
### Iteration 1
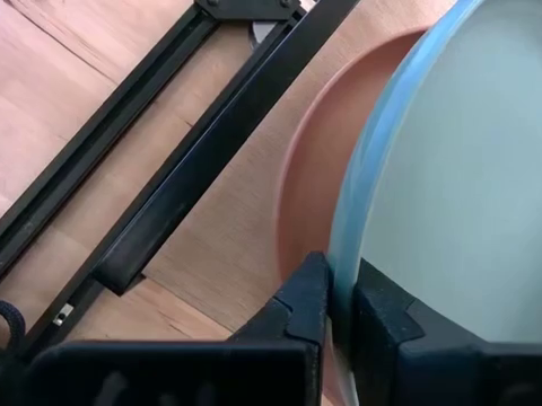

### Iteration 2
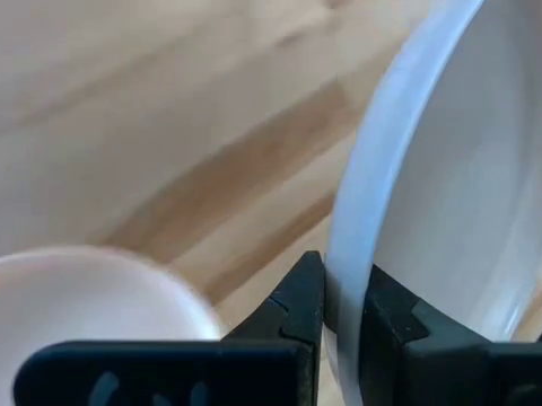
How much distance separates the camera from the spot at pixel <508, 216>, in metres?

0.18 meters.

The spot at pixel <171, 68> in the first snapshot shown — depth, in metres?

0.29 meters.

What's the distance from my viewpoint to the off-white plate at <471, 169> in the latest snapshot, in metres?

0.15 meters.

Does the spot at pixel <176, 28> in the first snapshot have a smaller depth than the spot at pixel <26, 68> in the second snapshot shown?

No.

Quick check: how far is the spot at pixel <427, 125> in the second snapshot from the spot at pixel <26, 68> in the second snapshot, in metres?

0.21 meters.

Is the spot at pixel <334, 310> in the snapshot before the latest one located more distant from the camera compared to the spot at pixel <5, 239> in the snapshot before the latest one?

No.

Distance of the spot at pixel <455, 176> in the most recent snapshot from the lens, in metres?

0.15 meters.

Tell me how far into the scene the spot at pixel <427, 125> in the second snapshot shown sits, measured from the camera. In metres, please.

0.13 meters.

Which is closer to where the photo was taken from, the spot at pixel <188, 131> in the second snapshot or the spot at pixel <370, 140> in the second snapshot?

The spot at pixel <370, 140> in the second snapshot.

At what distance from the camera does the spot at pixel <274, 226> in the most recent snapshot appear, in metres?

0.27 meters.

